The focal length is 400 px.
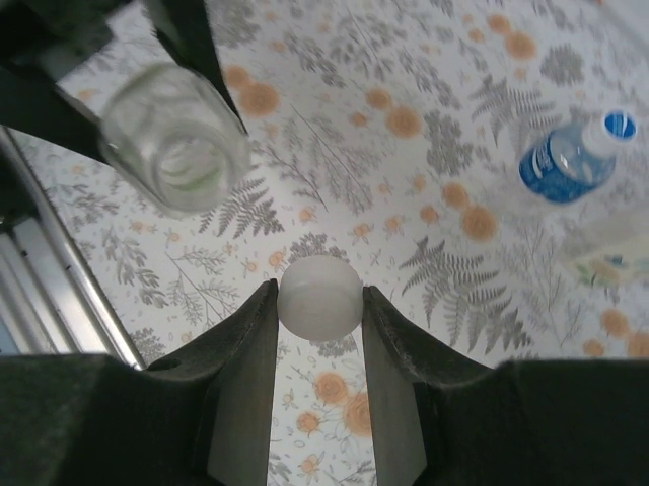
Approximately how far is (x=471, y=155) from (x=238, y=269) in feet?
0.970

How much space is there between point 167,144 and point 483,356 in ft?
1.201

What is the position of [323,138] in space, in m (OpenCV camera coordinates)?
(-0.003, -0.120, 0.462)

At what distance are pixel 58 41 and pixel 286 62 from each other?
0.352 metres

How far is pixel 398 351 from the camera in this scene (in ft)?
0.275

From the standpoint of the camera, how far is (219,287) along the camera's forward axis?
1.357ft

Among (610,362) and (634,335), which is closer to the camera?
(610,362)

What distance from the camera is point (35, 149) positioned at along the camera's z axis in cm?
44.3

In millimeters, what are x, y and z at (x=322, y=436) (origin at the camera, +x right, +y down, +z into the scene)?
(-3, 188, 382)

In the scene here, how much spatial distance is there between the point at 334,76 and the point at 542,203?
0.286m

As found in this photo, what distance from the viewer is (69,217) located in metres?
0.425

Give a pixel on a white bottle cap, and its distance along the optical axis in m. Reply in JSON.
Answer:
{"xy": [321, 296], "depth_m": 0.149}

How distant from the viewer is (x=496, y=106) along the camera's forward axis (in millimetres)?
484

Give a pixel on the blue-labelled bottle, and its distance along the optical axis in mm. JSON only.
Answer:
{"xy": [573, 156], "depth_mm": 329}

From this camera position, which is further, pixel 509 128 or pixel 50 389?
pixel 509 128

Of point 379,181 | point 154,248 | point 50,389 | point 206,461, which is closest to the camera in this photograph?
point 50,389

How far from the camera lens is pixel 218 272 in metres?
0.417

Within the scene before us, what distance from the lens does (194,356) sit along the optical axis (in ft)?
0.261

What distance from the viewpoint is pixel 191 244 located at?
42.3 cm
